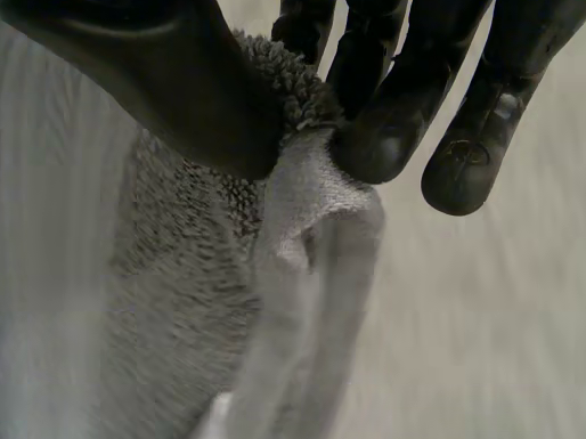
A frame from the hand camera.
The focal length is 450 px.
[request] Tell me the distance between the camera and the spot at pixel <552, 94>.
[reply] Approx. 47.4 cm
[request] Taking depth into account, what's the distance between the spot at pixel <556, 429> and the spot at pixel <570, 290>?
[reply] Approx. 16.6 cm
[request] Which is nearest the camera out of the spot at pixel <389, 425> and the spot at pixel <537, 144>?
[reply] The spot at pixel <537, 144>
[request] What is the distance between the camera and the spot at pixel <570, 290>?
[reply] Approx. 48.5 cm
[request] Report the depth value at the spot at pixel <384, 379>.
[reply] Approx. 57.0 cm
